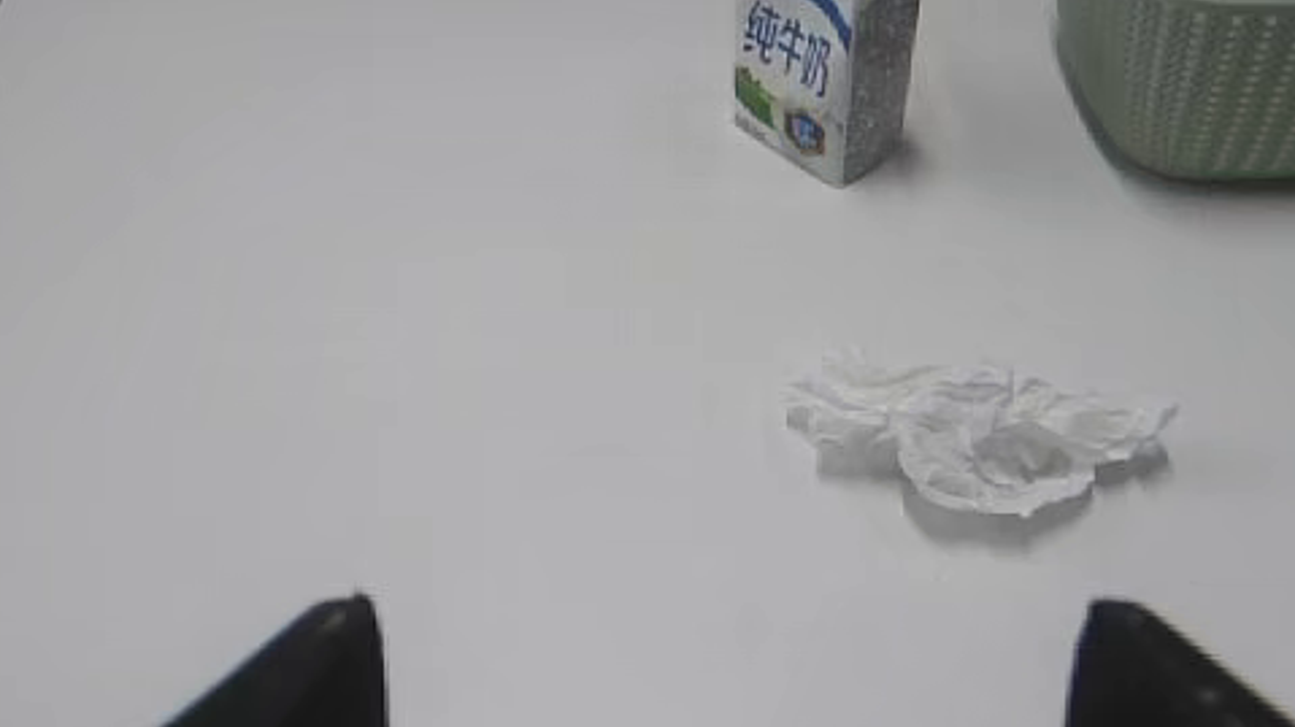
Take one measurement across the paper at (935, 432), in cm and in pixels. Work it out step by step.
Real size ≈ 11.3 cm
Edges: (788, 414), (1139, 458)
Size in the image = √((1139 − 788)² + (458 − 414)²) = 354 px
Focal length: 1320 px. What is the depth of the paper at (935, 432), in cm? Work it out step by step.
Depth = focal length × real size / size in the image = 1320 × 11.3 / 354 = 42.1 cm
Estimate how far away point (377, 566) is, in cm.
41.7
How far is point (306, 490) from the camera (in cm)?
43.8
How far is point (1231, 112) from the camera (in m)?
0.488
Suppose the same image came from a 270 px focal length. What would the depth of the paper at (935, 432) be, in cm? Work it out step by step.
Depth = focal length × real size / size in the image = 270 × 11.3 / 354 = 8.6 cm
